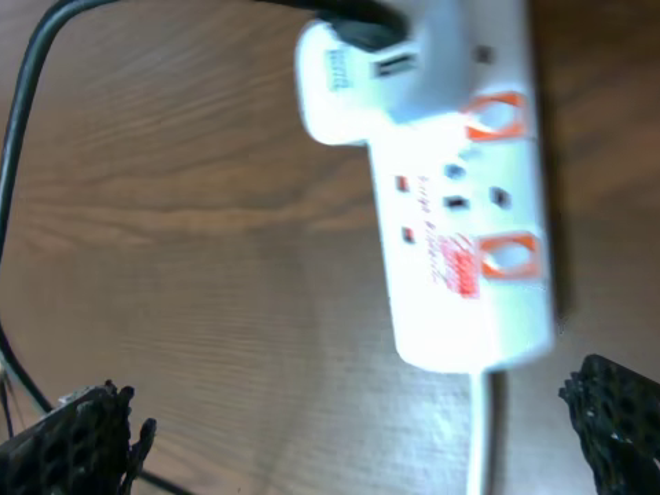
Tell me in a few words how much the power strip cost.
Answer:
Can't tell from the photo.
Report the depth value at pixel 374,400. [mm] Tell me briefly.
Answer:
Estimated at 246 mm.
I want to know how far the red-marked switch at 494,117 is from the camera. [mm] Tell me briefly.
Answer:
Roughly 170 mm from the viewpoint.
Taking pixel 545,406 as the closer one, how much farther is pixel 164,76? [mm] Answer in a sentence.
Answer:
Pixel 164,76 is 101 mm farther back.
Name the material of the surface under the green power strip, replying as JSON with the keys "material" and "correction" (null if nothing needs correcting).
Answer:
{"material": "wood or wood-look", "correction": "The power strip is white, not green."}
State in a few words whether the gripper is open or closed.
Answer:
It's open.
